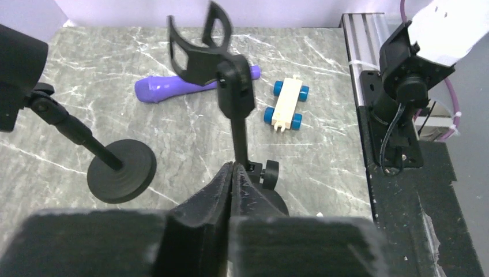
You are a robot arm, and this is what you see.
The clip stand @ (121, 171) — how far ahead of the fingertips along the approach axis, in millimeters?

126 mm

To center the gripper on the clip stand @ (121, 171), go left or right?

left

